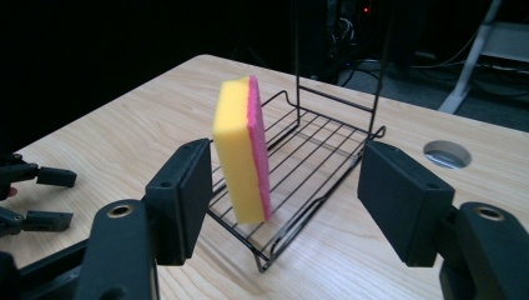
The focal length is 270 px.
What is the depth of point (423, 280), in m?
0.224
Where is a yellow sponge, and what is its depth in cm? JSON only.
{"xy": [241, 150], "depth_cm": 18.2}
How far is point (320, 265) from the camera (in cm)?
24.4
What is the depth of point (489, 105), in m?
1.422
